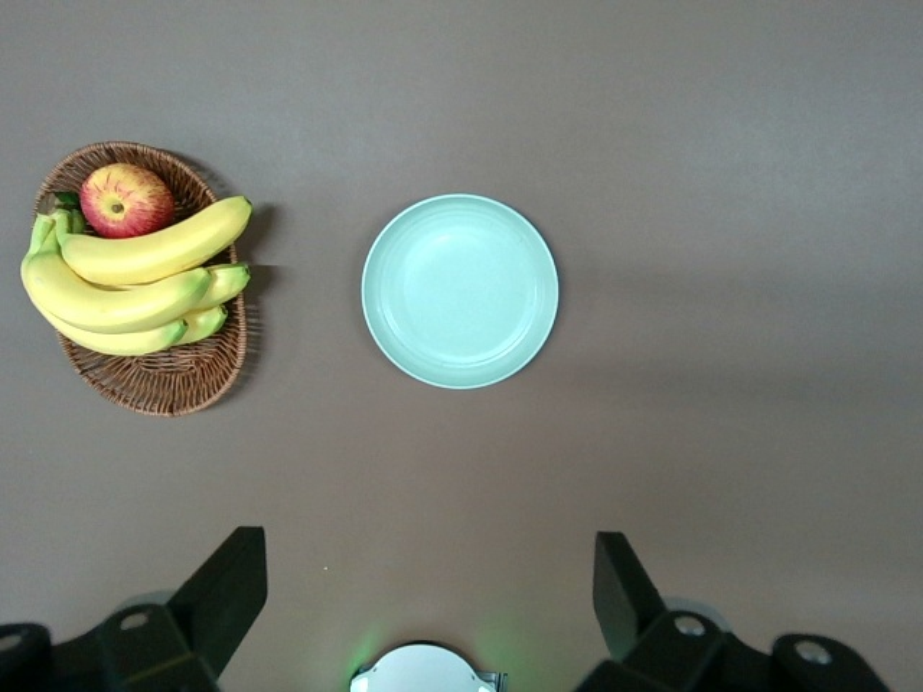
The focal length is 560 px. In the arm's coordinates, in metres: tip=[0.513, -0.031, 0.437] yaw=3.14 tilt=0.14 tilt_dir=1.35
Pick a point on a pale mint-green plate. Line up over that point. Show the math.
Pale mint-green plate: pixel (459, 277)
Going straight down, the gripper lands at: (468, 317)
Error right in the image ≈ -0.009 m
Error up in the image ≈ 0.043 m
Image right, in the arm's axes = (cos(yaw), sin(yaw)) = (cos(3.14), sin(3.14)) = (-1.000, 0.002)
Image up, in the arm's axes = (-sin(yaw), cos(yaw)) = (-0.002, -1.000)
Move = error right * image right + error up * image up = -0.009 * (-1.000, 0.002) + 0.043 * (-0.002, -1.000) = (0.009, -0.043) m
New position = tip + move = (0.513, -0.031) + (0.009, -0.043) = (0.522, -0.074) m
Distance to move = sqrt(0.009^2 + (-0.043)^2) = 0.044 m
Lined up already (within 0.02 m)? 0.044 >= 0.02, so no
